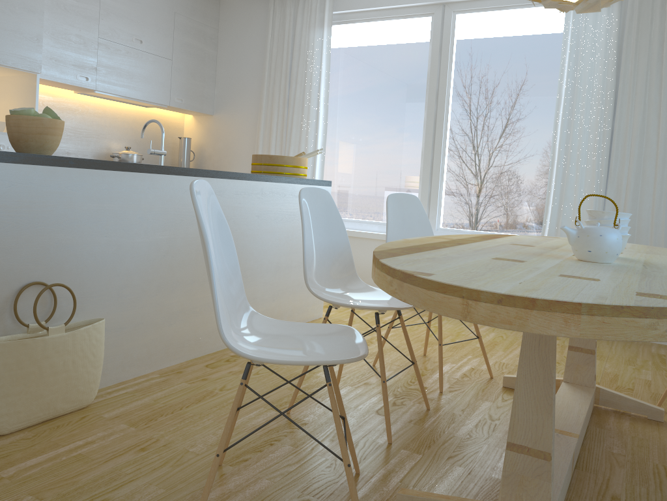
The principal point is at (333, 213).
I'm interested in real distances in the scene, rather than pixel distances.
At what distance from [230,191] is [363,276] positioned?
222 centimetres

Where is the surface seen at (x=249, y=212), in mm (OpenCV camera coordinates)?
(-468, -6, 3196)

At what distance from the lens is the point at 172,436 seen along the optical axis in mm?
2014

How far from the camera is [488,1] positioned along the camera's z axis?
4.52m

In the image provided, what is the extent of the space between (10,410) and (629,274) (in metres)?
1.97

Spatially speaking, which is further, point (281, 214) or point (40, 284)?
point (281, 214)

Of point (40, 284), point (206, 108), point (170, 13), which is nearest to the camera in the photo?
point (40, 284)

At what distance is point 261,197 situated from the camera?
129 inches

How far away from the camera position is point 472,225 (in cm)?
463

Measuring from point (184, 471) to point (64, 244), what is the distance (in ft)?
3.23

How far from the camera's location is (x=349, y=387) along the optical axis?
263 cm

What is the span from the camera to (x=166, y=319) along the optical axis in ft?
8.89

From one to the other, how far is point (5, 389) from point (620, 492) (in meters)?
2.02

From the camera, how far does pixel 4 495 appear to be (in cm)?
158

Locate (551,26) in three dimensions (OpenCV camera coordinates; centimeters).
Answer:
(164, -141, 433)

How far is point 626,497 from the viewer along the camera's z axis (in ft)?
5.92

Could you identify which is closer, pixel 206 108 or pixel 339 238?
pixel 339 238

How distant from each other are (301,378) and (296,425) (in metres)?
0.80

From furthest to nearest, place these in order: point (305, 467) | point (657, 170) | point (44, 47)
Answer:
point (44, 47)
point (657, 170)
point (305, 467)

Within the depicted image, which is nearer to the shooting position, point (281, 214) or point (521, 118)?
point (281, 214)

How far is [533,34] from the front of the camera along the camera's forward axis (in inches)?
173

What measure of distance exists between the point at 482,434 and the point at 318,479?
755mm

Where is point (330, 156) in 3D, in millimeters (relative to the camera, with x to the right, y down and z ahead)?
(-27, -522, 5267)
